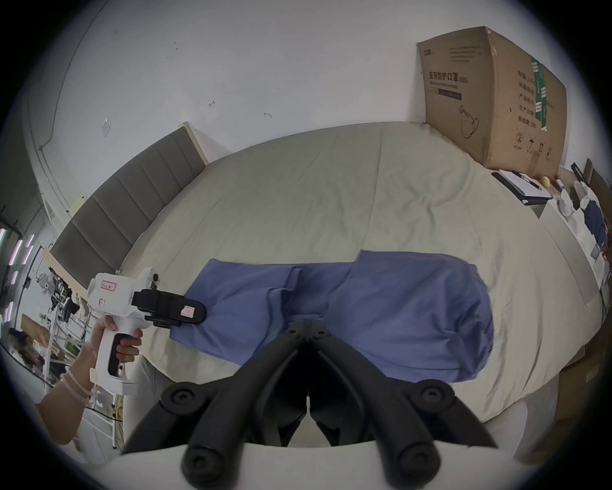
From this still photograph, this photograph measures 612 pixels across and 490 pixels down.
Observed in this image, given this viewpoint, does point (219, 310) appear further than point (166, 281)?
No

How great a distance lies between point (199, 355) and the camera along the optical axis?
226mm

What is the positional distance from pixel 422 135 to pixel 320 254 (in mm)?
737

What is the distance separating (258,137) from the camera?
39.56 inches

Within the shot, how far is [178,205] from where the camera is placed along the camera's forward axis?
0.714 metres

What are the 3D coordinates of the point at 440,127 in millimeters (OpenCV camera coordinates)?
(652, -568, 589)

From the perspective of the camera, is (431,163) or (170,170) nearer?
(431,163)

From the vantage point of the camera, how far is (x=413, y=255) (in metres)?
0.245

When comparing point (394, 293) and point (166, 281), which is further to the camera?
point (166, 281)

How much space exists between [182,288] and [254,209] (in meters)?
0.266

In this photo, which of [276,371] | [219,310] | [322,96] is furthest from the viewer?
[322,96]

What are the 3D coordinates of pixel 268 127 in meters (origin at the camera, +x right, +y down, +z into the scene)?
(-0.228, -0.725, 0.952)

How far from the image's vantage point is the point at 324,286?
0.252m

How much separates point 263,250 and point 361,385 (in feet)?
1.034

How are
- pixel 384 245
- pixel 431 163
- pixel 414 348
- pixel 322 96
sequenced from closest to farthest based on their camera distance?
pixel 414 348, pixel 384 245, pixel 431 163, pixel 322 96

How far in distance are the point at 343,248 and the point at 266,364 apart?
0.824 feet

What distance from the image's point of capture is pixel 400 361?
0.157m

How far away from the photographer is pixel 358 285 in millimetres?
233

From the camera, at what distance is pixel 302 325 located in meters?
0.096

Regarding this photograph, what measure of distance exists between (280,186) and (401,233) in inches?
14.05

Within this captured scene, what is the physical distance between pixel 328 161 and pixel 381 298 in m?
0.473

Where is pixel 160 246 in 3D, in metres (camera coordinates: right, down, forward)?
(-0.505, 0.005, 0.500)

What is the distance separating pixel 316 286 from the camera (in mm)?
255
